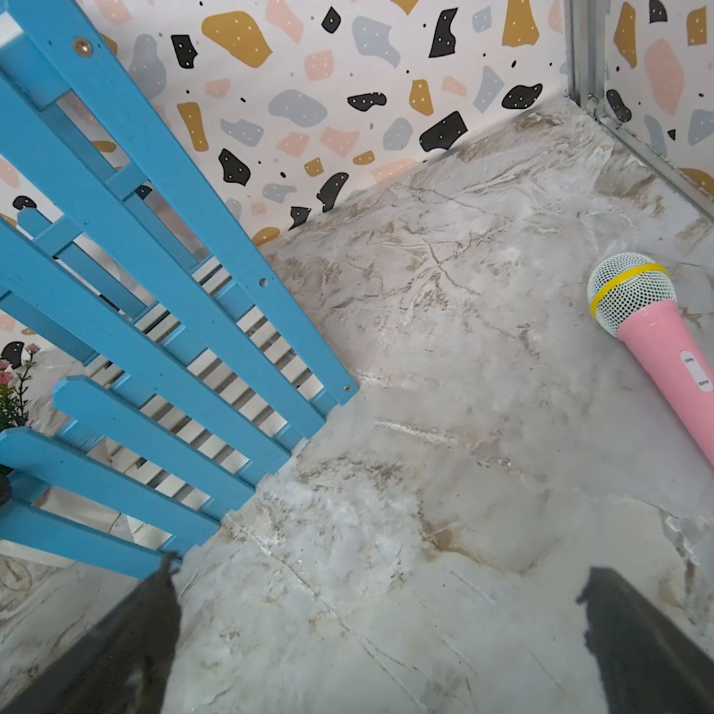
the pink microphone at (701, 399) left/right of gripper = Right.
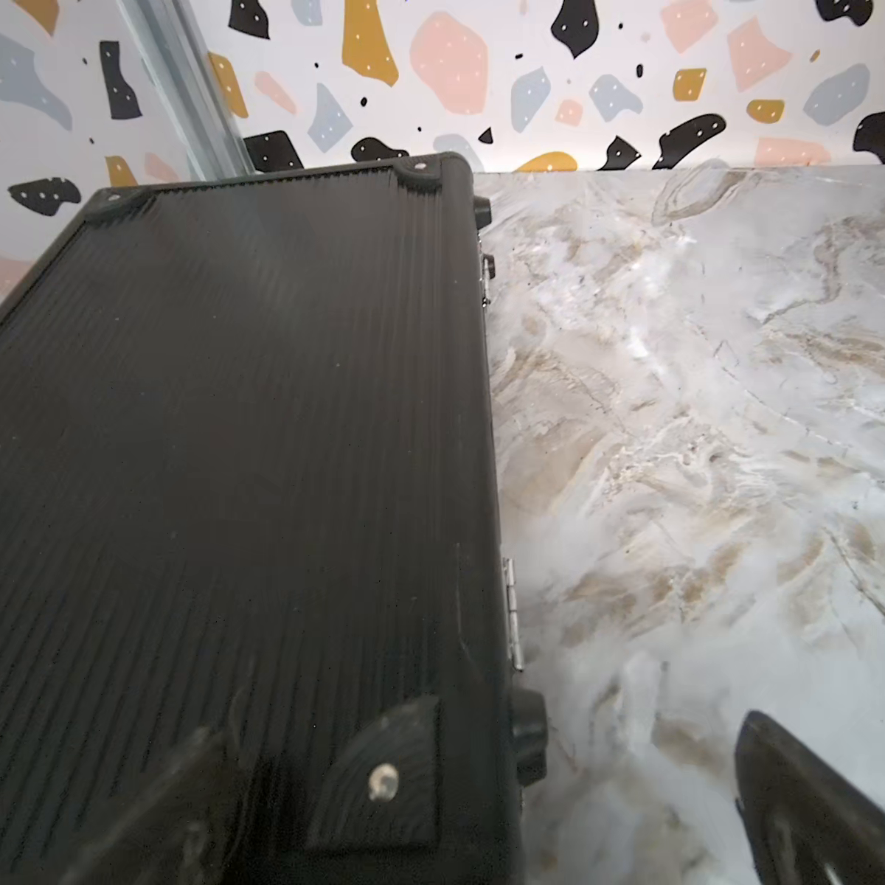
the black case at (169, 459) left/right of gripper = Left.
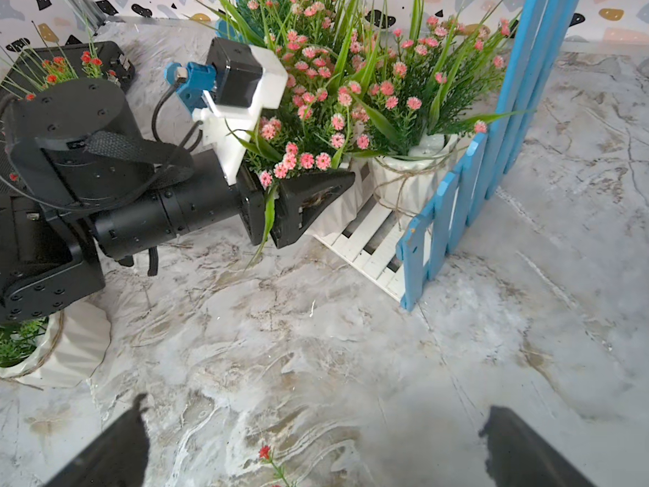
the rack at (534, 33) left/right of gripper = Right.
